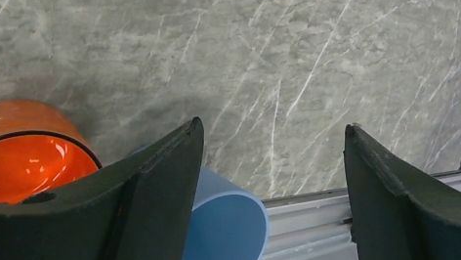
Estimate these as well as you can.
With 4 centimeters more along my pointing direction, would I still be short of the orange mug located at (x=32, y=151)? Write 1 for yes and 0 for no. 1
